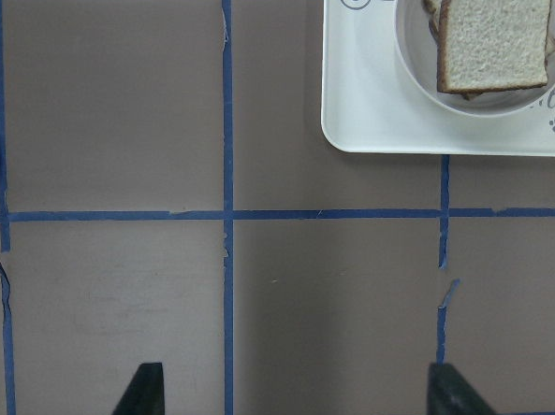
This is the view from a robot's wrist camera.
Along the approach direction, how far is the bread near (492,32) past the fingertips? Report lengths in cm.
31.1 cm
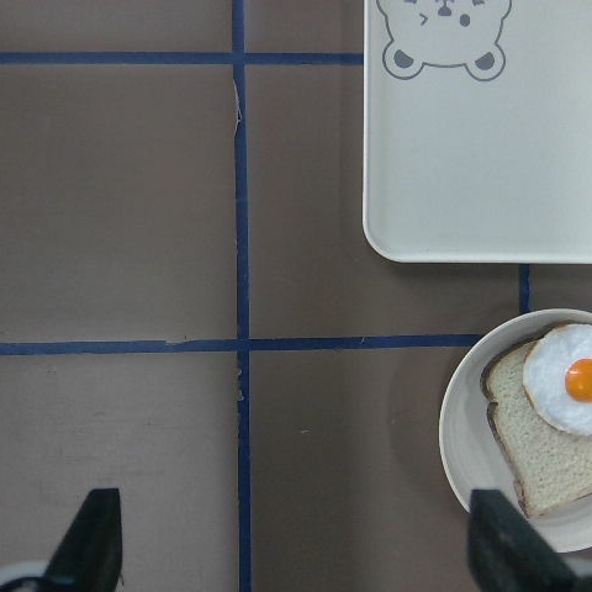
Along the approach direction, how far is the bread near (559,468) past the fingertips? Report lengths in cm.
30.1 cm
